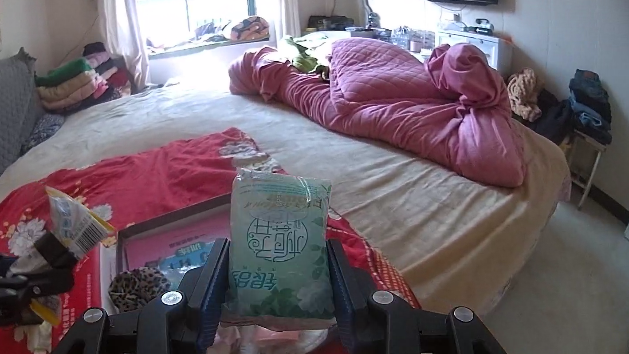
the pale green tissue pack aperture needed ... 39 millimeters
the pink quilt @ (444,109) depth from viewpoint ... 645 millimeters
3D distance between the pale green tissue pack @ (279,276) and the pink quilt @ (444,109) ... 744 millimeters
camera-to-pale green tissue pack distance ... 97 millimeters
